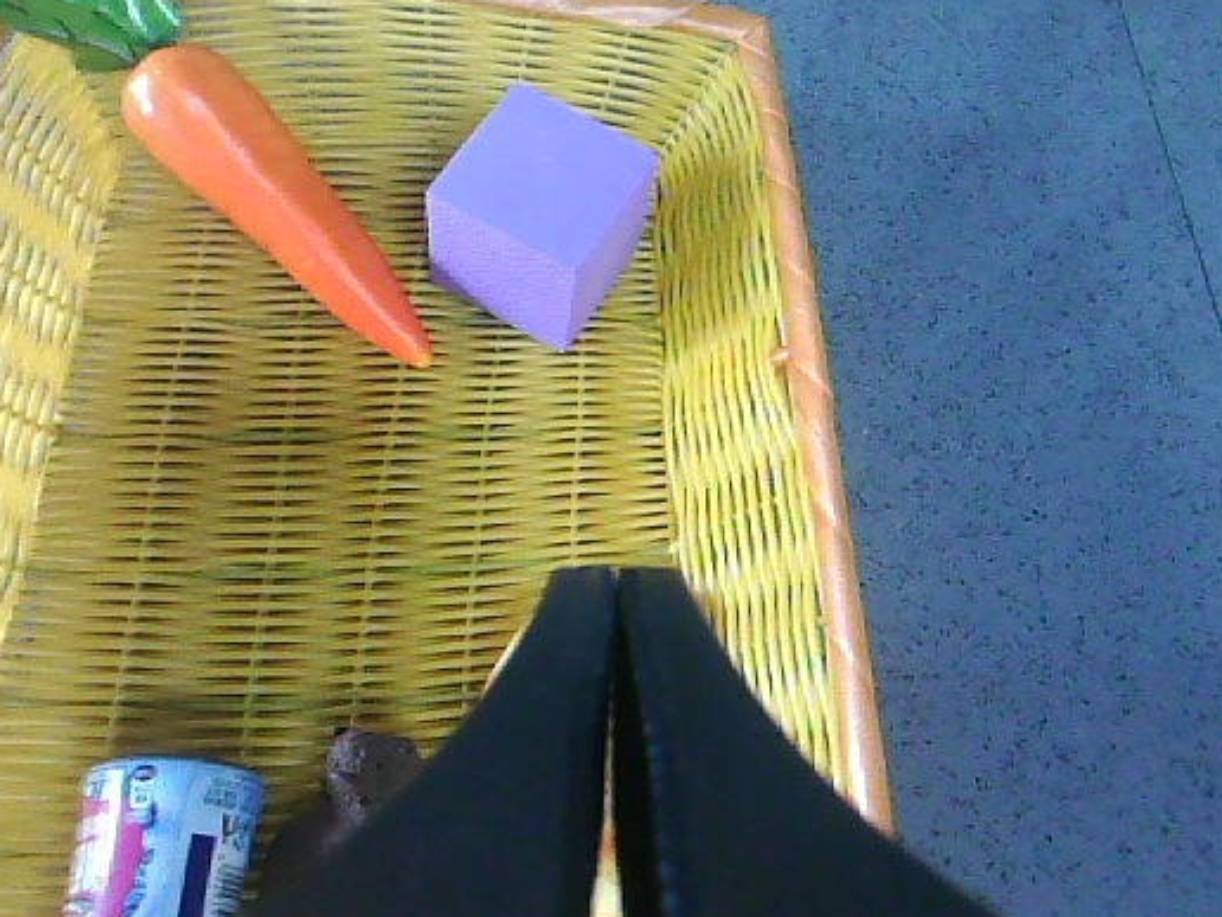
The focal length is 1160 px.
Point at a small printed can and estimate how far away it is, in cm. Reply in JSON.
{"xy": [166, 823], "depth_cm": 30.4}
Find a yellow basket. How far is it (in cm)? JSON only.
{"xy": [174, 520], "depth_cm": 38.7}
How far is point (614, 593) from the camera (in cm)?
10.4
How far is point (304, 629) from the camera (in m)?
0.38
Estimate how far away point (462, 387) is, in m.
0.43
